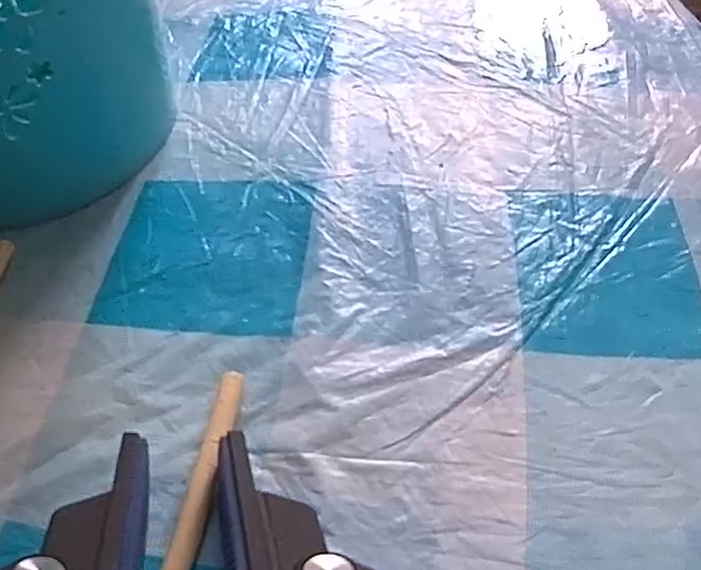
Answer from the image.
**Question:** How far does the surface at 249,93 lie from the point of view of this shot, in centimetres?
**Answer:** 21.5 centimetres

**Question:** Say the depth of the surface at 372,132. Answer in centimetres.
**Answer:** 19.8 centimetres

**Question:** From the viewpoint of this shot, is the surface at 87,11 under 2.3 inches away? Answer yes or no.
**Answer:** No

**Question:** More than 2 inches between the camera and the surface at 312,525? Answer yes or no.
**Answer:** Yes

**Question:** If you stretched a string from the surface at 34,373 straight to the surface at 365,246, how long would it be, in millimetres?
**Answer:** 93 millimetres

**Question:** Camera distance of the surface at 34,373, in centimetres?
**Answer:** 14.2 centimetres

